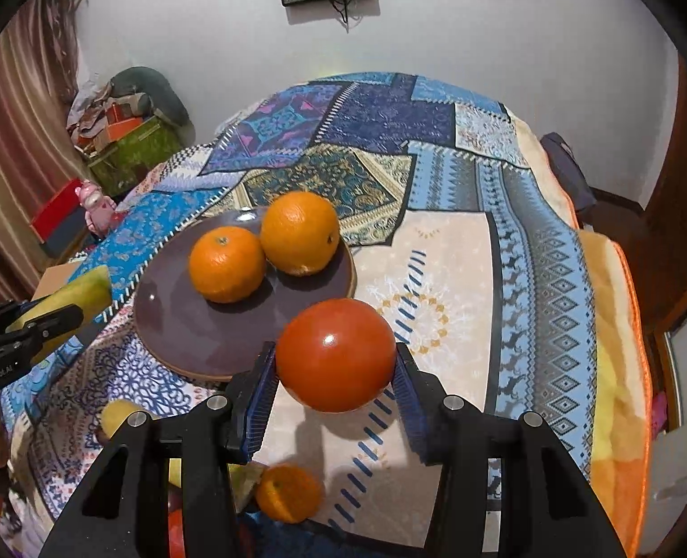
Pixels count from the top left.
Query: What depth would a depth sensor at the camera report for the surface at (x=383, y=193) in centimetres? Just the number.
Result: 32.0
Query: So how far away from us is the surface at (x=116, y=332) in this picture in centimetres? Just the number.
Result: 19.9
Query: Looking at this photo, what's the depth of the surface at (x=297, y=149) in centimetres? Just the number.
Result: 38.7
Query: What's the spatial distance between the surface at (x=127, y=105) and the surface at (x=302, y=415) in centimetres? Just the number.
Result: 173.8
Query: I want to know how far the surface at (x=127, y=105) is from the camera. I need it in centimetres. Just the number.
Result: 93.9
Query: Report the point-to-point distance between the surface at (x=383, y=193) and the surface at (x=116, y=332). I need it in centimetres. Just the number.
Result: 33.2
